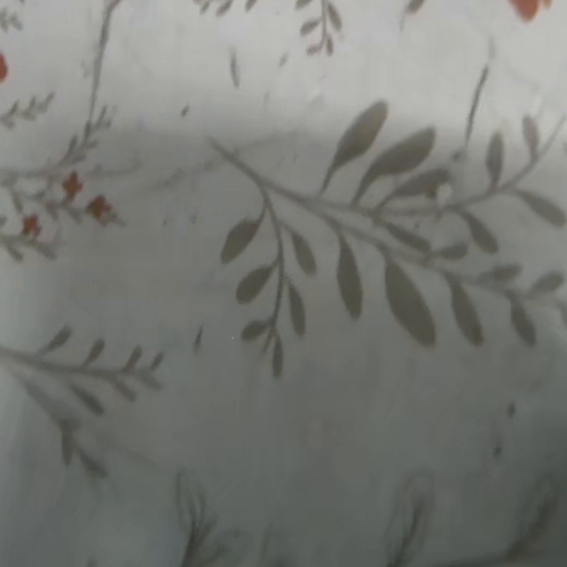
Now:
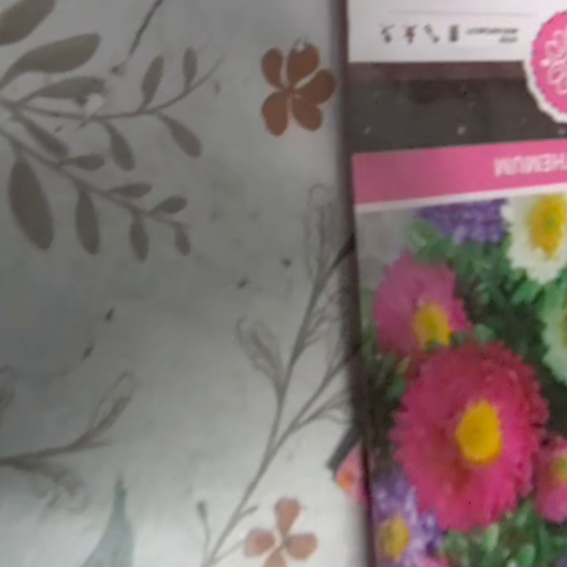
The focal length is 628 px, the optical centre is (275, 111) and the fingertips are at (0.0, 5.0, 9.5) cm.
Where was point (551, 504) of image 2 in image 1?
out of view
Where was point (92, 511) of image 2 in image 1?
out of view
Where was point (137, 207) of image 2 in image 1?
[512, 290]
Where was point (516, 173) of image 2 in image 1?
out of view
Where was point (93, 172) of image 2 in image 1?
[460, 262]
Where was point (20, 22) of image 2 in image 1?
[362, 135]
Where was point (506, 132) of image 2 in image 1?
out of view
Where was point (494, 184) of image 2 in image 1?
out of view
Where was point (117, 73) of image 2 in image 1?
[458, 159]
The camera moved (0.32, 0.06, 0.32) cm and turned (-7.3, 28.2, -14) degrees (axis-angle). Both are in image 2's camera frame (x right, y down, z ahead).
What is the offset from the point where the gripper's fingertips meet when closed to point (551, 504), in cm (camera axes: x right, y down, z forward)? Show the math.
Same point in image 1: out of view, so can't triangulate
Depth ~ 13.4 cm
Right of the camera ~ 5.9 cm
Down from the camera ~ 7.9 cm
Offset = (right, down, depth) - fingertips = (5.9, 7.9, 13.4) - (0.0, 5.0, 9.5) = (5.9, 2.9, 3.9) cm
If I closed now, would that point be between the fingertips? no
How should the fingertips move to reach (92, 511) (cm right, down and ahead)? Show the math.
Same point in image 1: out of view, so can't triangulate
Depth ~ 10.5 cm
Right of the camera ~ -3.1 cm
Down from the camera ~ 6.3 cm
Offset = (right, down, depth) - fingertips = (-3.1, 6.3, 10.5) - (0.0, 5.0, 9.5) = (-3.1, 1.3, 1.0) cm
If I closed now, would that point be between the fingertips? maybe
